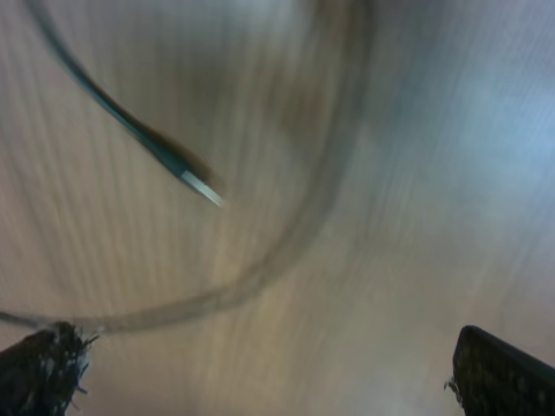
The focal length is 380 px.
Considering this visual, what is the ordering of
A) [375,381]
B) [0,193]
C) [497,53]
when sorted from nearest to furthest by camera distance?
[497,53], [0,193], [375,381]

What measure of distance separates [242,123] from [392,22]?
77mm

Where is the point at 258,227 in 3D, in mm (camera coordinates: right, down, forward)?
(-11, 11, 208)

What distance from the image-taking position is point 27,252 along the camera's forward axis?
22.8 cm

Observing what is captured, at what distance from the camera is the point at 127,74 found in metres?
0.169

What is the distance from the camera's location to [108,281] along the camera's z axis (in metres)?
0.237

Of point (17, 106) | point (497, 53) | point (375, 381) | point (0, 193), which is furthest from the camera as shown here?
point (375, 381)

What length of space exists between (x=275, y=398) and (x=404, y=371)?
0.099 metres

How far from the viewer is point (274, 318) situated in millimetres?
245

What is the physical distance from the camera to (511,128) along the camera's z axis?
0.566 feet

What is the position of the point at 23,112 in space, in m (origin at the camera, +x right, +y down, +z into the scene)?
(-0.125, -0.047, 0.181)

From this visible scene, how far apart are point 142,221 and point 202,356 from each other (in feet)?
0.385

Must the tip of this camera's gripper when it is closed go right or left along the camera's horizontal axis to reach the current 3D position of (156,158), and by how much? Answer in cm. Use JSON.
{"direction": "left", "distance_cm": 6.0}

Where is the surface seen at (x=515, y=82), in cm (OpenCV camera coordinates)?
(10.3, -5.5, 16.2)

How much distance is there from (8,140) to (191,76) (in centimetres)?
10.4

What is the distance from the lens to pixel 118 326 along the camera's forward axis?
0.847ft

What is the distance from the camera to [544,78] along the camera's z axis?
0.527 ft

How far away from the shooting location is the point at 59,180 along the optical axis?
0.200 meters

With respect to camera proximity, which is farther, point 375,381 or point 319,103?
point 375,381

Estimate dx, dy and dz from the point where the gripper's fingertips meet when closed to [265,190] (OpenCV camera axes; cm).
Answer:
(-0.5, -4.4, 10.1)

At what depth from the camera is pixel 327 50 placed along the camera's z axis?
16.0 cm

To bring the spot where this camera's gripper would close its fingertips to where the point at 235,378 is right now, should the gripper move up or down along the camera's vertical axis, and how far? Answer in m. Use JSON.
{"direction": "down", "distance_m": 0.093}

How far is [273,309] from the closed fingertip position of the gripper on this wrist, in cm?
14.9

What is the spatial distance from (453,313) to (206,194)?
6.63 inches

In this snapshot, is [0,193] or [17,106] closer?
[17,106]

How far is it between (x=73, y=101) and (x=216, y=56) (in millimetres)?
74

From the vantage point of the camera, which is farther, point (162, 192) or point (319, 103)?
point (162, 192)
